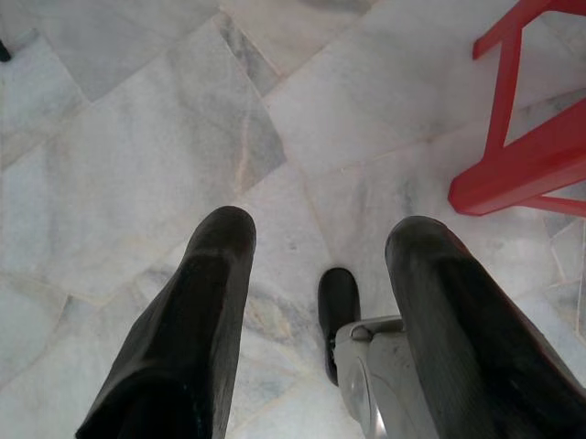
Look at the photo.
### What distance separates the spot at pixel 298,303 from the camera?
About 65.0 cm

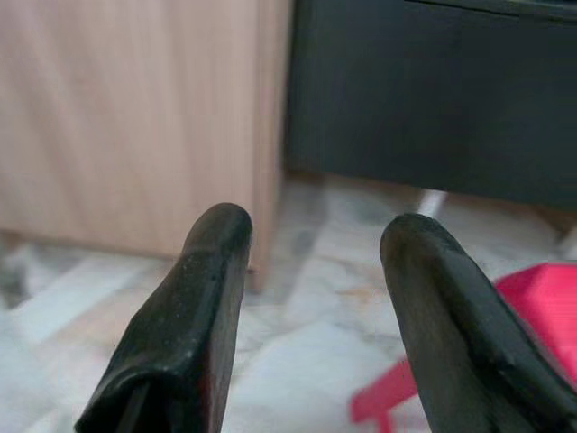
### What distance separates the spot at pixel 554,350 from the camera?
About 25.4 cm

